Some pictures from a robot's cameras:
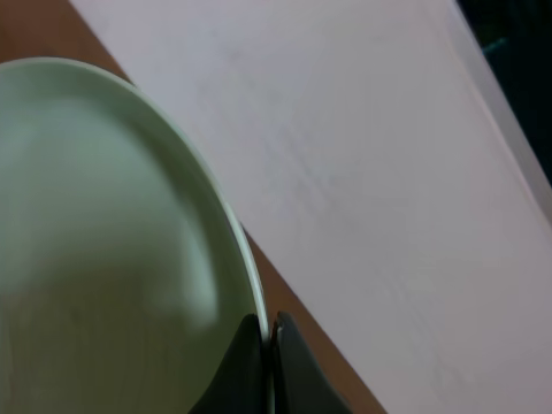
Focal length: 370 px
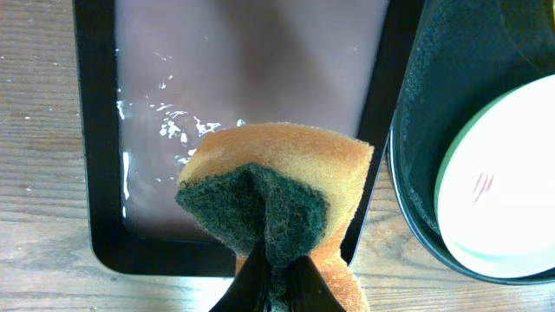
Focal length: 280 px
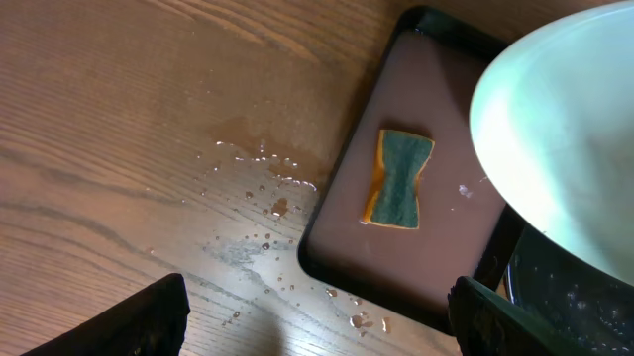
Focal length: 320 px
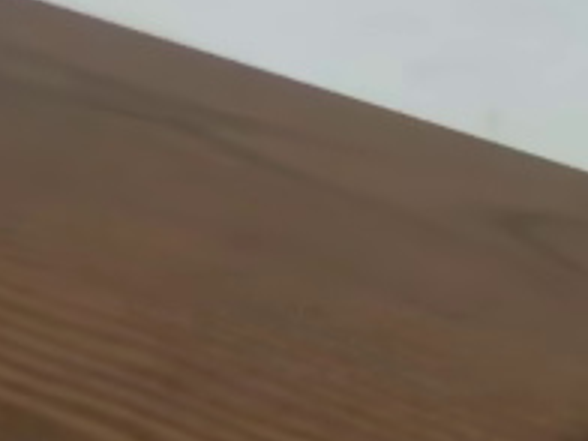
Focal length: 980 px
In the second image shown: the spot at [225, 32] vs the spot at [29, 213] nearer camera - the spot at [225, 32]
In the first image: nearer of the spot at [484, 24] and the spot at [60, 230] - the spot at [60, 230]
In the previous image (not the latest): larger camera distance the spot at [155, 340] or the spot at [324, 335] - the spot at [324, 335]
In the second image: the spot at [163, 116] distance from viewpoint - 20.0 cm
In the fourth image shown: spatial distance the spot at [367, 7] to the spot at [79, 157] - 20.0 cm
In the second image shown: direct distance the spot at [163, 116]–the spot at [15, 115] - 9.9 cm
